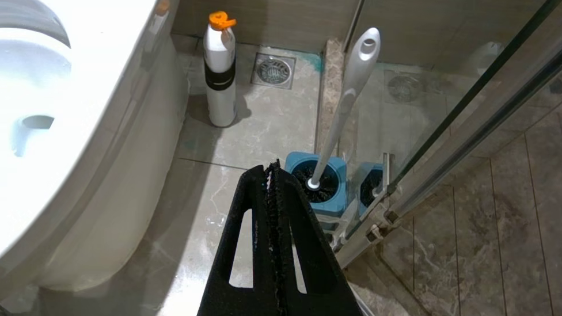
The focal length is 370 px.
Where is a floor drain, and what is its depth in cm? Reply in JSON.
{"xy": [273, 67], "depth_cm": 90.0}
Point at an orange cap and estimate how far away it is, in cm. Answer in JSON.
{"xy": [219, 19], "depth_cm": 59.1}
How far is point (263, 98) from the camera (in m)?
0.864
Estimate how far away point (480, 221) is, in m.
0.716
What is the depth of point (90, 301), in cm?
68.4
